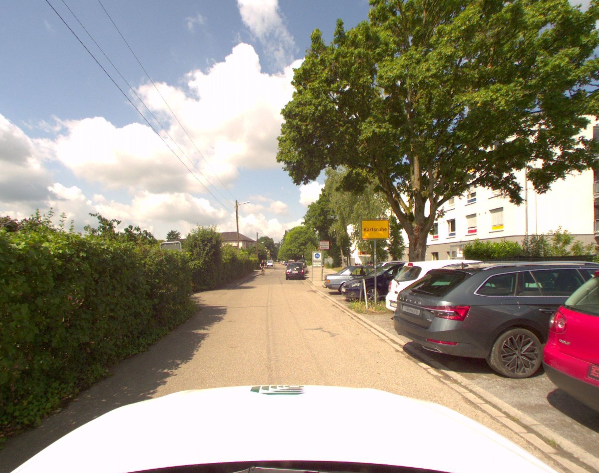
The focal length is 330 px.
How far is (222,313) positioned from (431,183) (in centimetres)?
695

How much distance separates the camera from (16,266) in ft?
9.53

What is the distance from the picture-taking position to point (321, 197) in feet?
168

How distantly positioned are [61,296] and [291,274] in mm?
24864

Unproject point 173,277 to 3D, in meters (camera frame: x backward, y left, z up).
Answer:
(-7.66, 3.06, -0.99)

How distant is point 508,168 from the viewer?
436 inches

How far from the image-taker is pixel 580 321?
120 inches

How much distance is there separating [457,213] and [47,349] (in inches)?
1401

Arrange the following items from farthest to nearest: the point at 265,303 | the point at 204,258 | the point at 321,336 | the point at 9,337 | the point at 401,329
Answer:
the point at 204,258 > the point at 265,303 > the point at 321,336 > the point at 401,329 > the point at 9,337

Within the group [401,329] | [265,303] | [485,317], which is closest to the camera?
[485,317]

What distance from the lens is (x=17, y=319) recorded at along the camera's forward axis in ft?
10.1

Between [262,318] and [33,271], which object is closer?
[33,271]

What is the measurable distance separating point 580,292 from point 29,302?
561 centimetres

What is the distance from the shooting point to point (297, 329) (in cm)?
733

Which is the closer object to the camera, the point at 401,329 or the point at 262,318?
the point at 401,329

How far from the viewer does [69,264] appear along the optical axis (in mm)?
3810

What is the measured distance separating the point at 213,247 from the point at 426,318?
49.4 ft

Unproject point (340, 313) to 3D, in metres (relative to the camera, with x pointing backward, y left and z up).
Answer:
(-10.06, -1.23, -2.35)

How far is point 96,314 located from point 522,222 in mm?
29011

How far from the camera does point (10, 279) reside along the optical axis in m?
2.84

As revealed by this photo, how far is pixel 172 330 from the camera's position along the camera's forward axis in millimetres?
7003

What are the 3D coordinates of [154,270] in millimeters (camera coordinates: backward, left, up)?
(-6633, 3066, -700)
